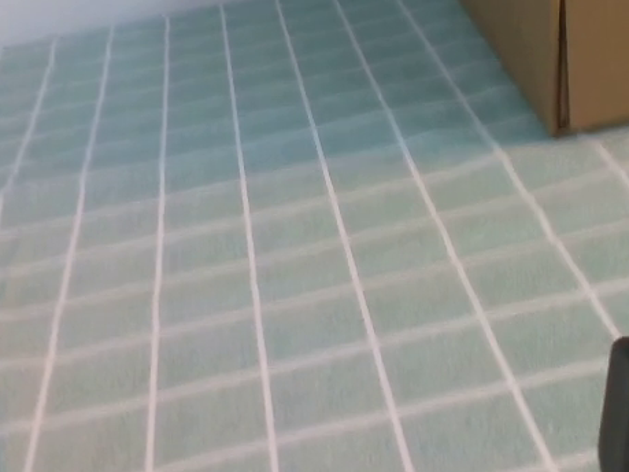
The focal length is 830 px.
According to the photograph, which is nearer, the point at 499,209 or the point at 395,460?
the point at 395,460

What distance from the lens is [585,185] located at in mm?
453

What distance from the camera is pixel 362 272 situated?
1.418ft

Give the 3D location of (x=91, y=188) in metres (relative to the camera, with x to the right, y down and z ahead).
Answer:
(-0.150, -0.032, 0.573)

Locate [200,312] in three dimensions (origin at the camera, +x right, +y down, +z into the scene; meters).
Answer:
(-0.059, 0.039, 0.435)

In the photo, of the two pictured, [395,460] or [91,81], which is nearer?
[395,460]

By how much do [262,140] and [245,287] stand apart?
16.4 cm

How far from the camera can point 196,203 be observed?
528 mm

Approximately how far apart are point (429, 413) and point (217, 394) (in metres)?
0.099

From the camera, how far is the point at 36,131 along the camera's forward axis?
0.673m

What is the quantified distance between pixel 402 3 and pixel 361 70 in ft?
0.444

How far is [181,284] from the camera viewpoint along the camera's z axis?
460mm

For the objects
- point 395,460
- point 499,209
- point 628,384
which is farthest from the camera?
point 499,209

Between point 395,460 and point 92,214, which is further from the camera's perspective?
point 92,214

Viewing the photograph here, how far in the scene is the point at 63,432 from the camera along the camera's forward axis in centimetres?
38.5

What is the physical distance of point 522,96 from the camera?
1.808 ft

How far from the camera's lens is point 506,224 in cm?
44.0

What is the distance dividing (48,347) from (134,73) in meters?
0.355

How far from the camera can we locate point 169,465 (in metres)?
0.354

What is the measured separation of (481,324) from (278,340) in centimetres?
9.7

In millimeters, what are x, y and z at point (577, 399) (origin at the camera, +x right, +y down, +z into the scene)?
(106, 66, 333)

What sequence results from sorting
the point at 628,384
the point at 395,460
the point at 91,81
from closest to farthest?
the point at 628,384 → the point at 395,460 → the point at 91,81

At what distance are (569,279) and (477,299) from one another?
45 millimetres
